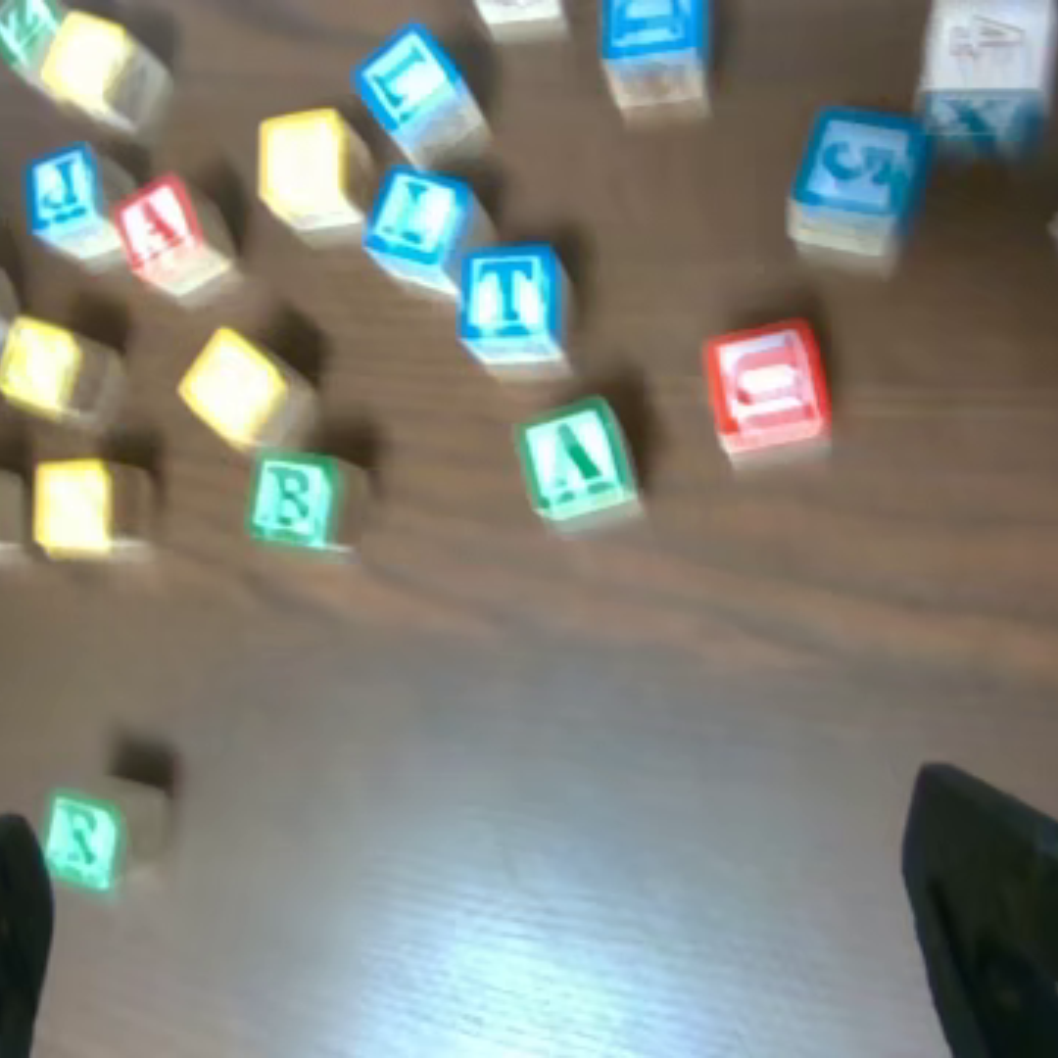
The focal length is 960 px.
How broad is the green block at <577, 459>?
1: 0.017 m
2: 0.031 m
3: 0.009 m
4: 0.057 m
2
distance from camera to the green block at <577, 459>?
1: 0.551 m
2: 0.288 m
3: 1.054 m
4: 0.151 m
2
What's the spatial distance between the green block at <577, 459> and the red-faced block at <759, 362>?
1: 0.059 m
2: 0.108 m
3: 0.195 m
4: 0.033 m
1
